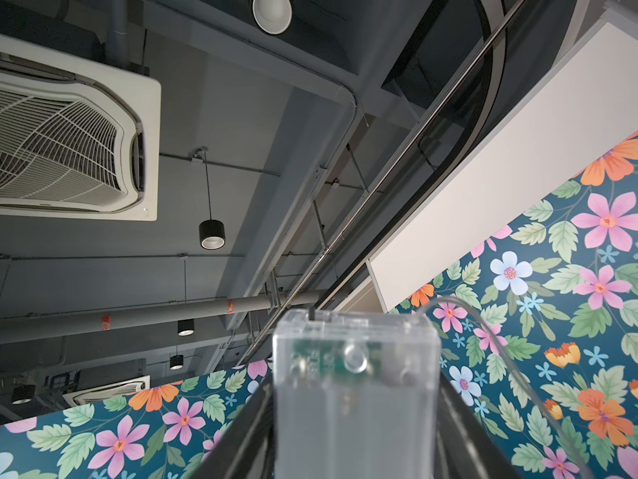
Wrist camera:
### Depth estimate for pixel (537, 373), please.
518 millimeters.

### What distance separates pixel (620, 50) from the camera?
473 millimeters.

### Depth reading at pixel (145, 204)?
1657 millimeters.

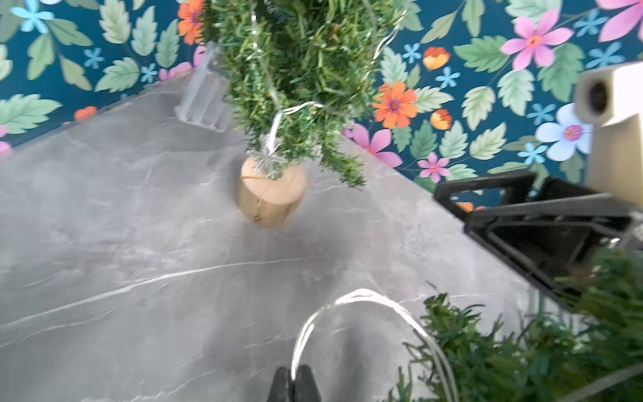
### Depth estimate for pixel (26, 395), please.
231 millimeters.

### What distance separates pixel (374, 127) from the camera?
658 millimeters.

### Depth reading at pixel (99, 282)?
303 millimeters.

